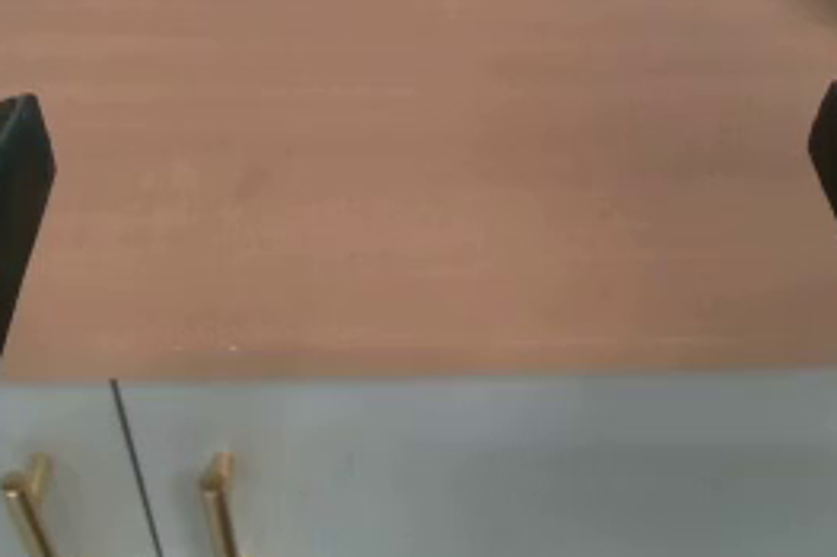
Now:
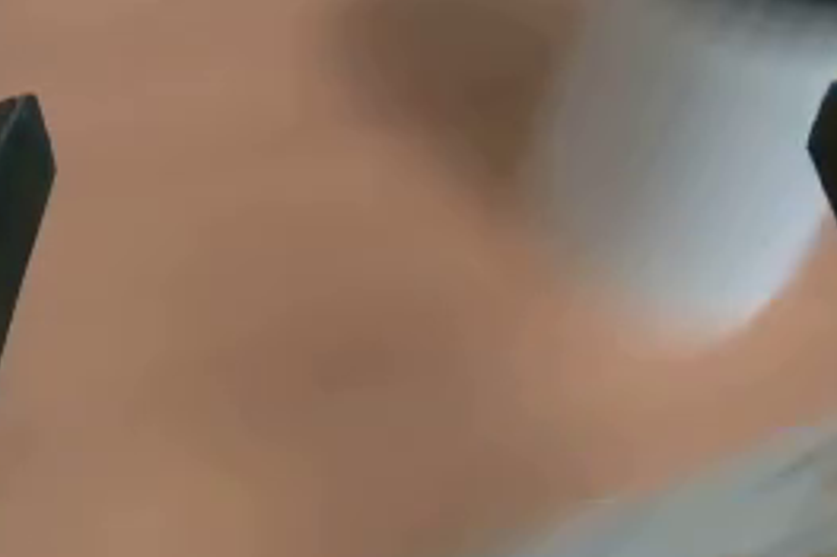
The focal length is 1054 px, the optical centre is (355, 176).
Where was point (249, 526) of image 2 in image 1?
[578, 240]
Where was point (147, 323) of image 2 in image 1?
[502, 77]
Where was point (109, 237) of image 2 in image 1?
[476, 14]
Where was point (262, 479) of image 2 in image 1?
[598, 208]
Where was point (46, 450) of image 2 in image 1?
[386, 144]
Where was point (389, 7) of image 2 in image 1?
out of view
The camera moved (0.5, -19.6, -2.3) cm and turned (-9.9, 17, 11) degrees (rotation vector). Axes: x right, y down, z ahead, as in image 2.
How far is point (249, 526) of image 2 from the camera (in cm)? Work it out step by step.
Same point in image 1: (578, 240)
Lens distortion: small
Without the rotation = (578, 240) rotated by (9.9, -17, -11) degrees = (254, 44)
Parallax in y = 44 - 526 = -482 px
Pixels from centre = 44 - 176 = -132 px
Depth = (focal length · move down - pixels from centre · move ahead) / parallax = (1054 · (-19.6) - (-132) · (-2.3)) / (-482) = (-20658.4 - 303.6) / (-482) = -20962 / (-482) = 43.5 cm
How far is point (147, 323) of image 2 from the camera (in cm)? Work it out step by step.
Same point in image 1: (502, 77)
Lens distortion: small
Without the rotation = (502, 77) rotated by (9.9, -17, -11) degrees = (147, -110)
Parallax in y = -110 - 323 = -433 px
Pixels from centre = -110 - 176 = -286 px
Depth = (focal length · move down - pixels from centre · move ahead) / parallax = (1054 · (-19.6) - (-286) · (-2.3)) / (-433) = (-20658.4 - 657.8) / (-433) = -21316.2 / (-433) = 49.2 cm
